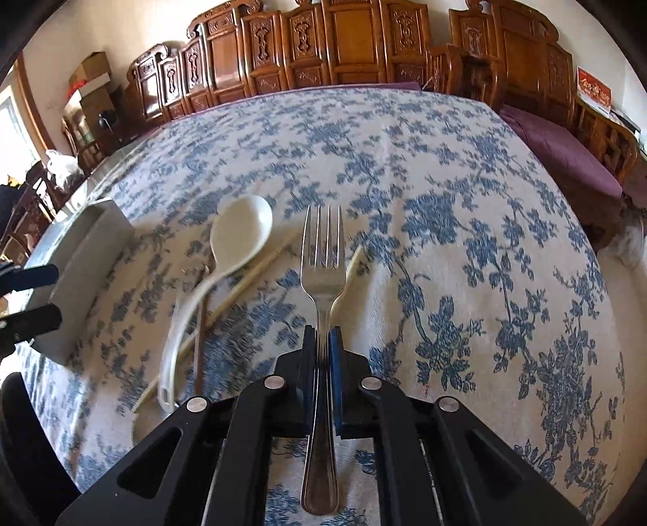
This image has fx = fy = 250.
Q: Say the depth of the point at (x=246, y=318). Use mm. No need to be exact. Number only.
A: 158
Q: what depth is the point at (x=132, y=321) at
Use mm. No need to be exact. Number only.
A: 169
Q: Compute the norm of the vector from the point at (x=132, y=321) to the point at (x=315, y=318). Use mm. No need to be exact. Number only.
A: 164
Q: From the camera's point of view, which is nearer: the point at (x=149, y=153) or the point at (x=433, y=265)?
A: point at (x=433, y=265)
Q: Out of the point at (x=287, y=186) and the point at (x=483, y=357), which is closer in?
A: point at (x=483, y=357)
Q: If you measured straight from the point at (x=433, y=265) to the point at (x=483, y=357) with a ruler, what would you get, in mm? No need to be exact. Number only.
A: 72
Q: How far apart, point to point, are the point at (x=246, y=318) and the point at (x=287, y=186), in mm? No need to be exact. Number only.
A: 143
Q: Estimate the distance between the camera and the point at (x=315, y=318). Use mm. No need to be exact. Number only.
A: 151
